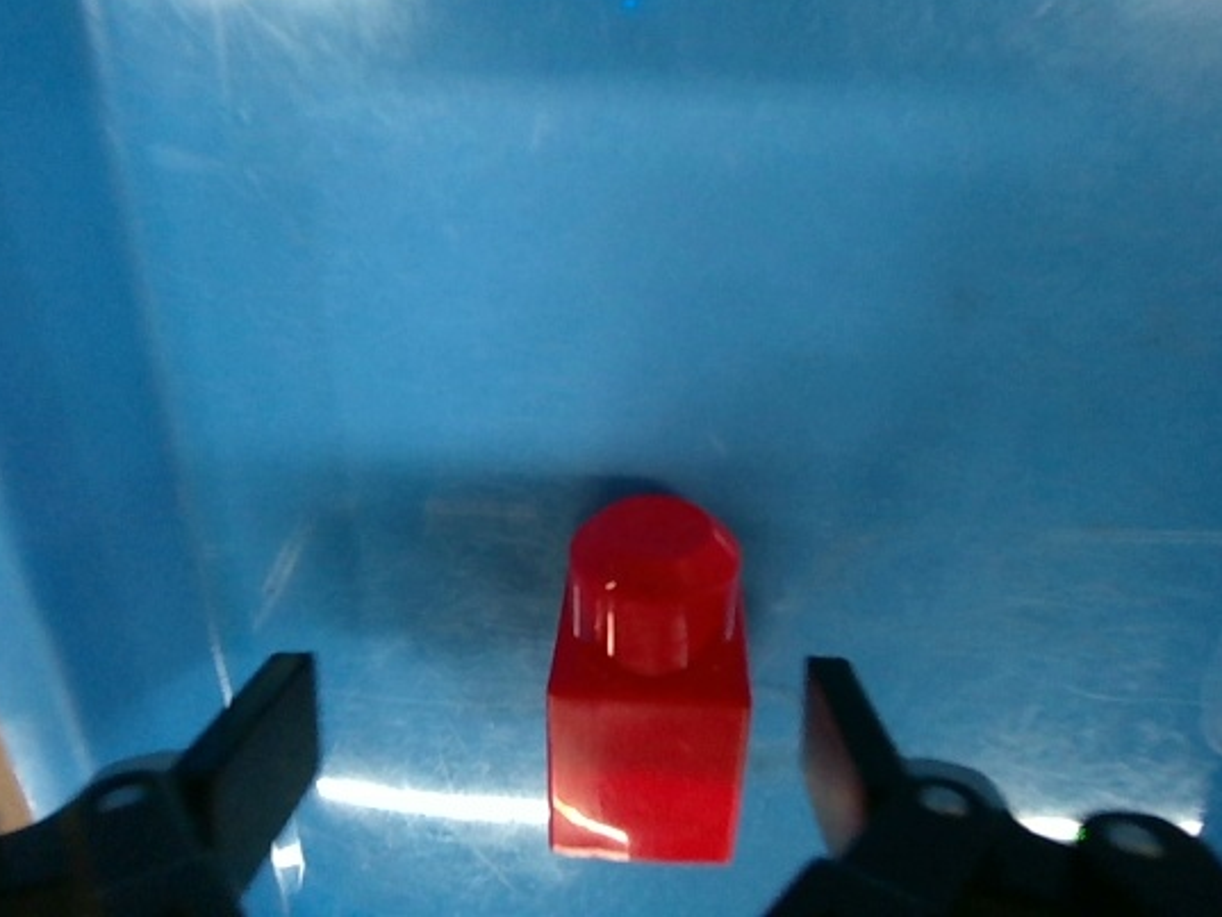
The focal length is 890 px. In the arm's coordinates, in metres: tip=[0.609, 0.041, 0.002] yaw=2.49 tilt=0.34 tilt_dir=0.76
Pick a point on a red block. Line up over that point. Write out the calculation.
Red block: pixel (649, 711)
Where the gripper would land: (559, 714)
Offset right in the picture ≈ 0.017 m
Offset up in the picture ≈ 0.023 m
Picture right, in the arm's axes = (cos(yaw), sin(yaw)) = (cos(2.49), sin(2.49)) = (-0.795, 0.606)
Picture up, in the arm's axes = (-sin(yaw), cos(yaw)) = (-0.606, -0.795)
Move = offset right × picture right + offset up × picture up = 0.017 × (-0.795, 0.606) + 0.023 × (-0.606, -0.795) = (-0.027, -0.008) m
Goal = tip + move = (0.609, 0.041) + (-0.027, -0.008) = (0.582, 0.033) m
Distance to move = √((-0.027)² + (-0.008)²) = 0.028 m
Lined up already (within 0.02 m)? 0.028 ≥ 0.02, so no
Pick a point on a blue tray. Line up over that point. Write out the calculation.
Blue tray: pixel (563, 233)
Where the gripper would land: (559, 714)
Offset right in the picture ≈ 0.004 m
Offset up in the picture ≈ 0.090 m
Picture right, in the arm's axes = (cos(yaw), sin(yaw)) = (cos(2.49), sin(2.49)) = (-0.795, 0.606)
Picture up, in the arm's axes = (-sin(yaw), cos(yaw)) = (-0.606, -0.795)
Move = offset right × picture right + offset up × picture up = 0.004 × (-0.795, 0.606) + 0.090 × (-0.606, -0.795) = (-0.058, -0.069) m
Goal = tip + move = (0.609, 0.041) + (-0.058, -0.069) = (0.551, -0.028) m
Distance to move = √((-0.058)² + (-0.069)²) = 0.090 m
Lined up already (within 0.02 m)? 0.090 ≥ 0.02, so no
